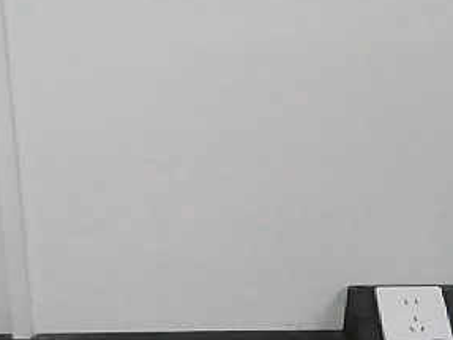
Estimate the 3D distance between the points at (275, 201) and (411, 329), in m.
0.234
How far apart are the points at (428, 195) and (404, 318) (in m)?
0.159
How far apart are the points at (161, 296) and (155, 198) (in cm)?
13.8
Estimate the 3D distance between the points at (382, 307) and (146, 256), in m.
0.310
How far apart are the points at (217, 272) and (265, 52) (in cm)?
28.4
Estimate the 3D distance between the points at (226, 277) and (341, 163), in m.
0.207
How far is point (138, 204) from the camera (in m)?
0.982
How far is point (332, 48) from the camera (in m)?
0.900
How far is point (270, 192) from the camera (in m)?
0.972
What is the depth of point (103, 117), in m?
0.933
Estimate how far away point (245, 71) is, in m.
0.908
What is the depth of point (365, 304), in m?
0.999
